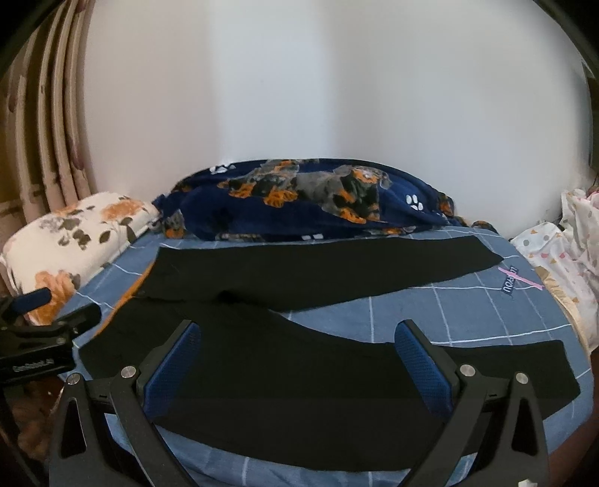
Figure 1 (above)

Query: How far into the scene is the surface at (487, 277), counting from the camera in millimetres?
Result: About 360 mm.
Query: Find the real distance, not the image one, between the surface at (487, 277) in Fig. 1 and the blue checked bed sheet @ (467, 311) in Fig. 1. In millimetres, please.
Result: Best guess: 132 mm.
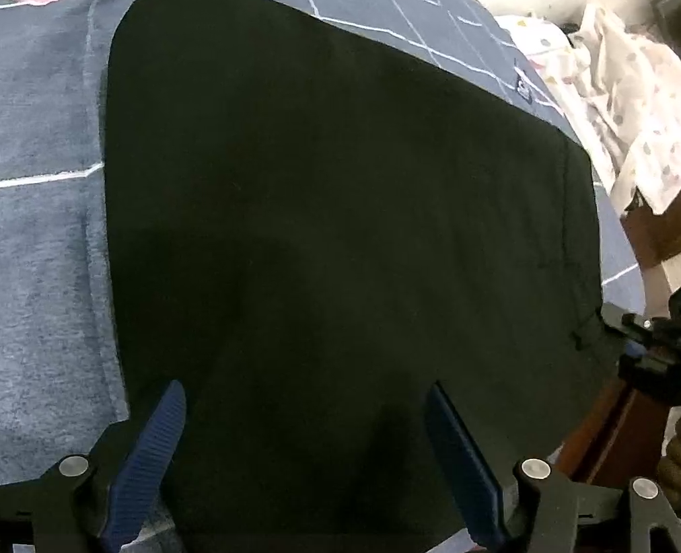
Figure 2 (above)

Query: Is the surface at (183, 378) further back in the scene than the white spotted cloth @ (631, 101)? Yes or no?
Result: No.
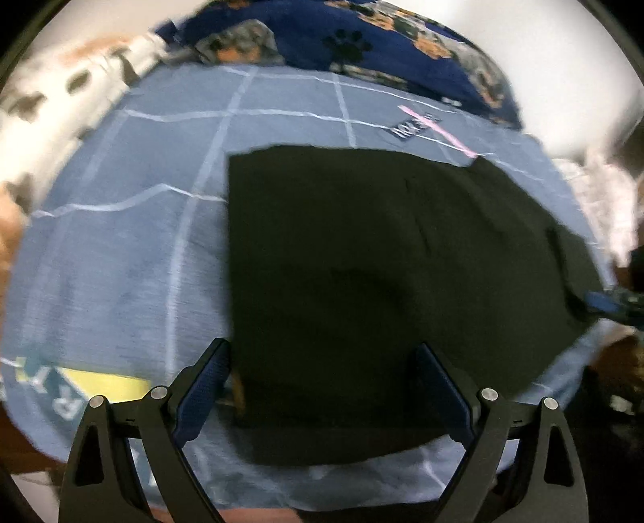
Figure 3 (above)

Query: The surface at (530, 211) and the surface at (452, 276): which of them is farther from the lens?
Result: That would be the surface at (530, 211).
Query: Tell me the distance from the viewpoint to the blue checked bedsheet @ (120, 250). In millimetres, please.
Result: About 118 mm from the camera.
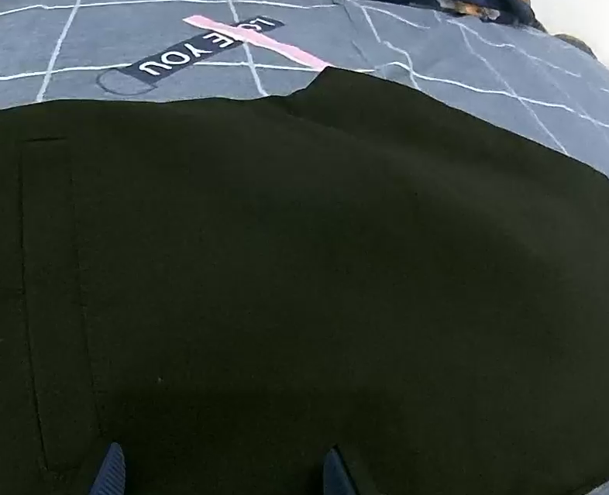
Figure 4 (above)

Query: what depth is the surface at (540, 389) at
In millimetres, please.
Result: About 154 mm.
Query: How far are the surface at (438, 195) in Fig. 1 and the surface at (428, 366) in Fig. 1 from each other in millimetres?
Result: roughly 676 mm
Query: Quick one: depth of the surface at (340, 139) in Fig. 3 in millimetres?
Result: 209 mm or so.
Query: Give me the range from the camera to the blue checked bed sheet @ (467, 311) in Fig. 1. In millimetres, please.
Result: The camera is 303 mm from the blue checked bed sheet @ (467, 311) in Fig. 1.
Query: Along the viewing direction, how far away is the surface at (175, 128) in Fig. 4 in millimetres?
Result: The depth is 175 mm.
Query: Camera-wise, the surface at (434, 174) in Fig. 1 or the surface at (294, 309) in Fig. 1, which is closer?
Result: Going with the surface at (294, 309) in Fig. 1.
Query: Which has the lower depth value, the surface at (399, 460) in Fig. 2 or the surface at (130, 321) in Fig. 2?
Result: The surface at (130, 321) in Fig. 2 is closer to the camera.
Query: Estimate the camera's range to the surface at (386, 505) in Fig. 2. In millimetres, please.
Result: 128 mm.
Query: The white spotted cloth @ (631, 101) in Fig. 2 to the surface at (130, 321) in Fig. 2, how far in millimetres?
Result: It's about 1103 mm.
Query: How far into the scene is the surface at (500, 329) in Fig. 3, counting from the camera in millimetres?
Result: I'd say 128 mm.
